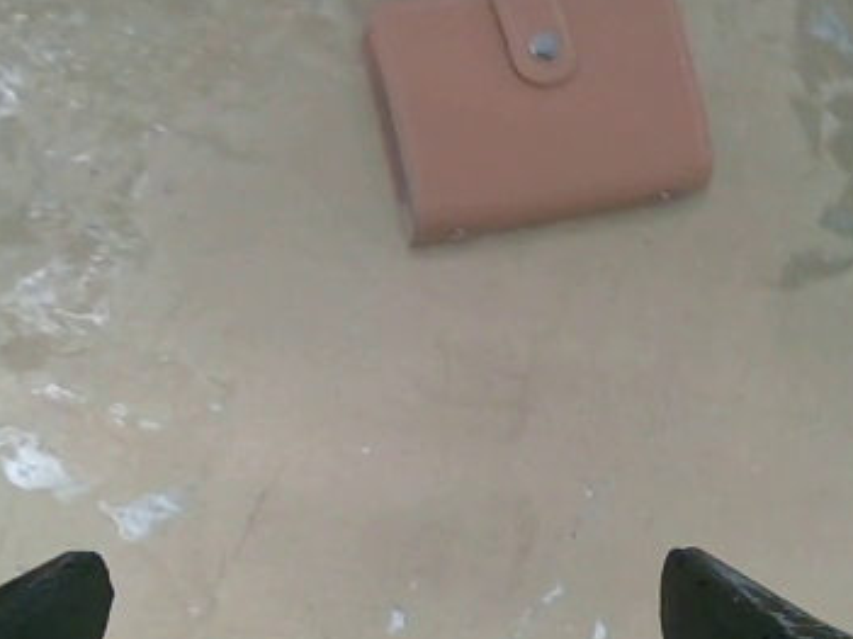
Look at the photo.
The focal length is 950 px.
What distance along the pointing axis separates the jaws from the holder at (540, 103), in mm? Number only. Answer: 192
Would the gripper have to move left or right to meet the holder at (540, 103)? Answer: right
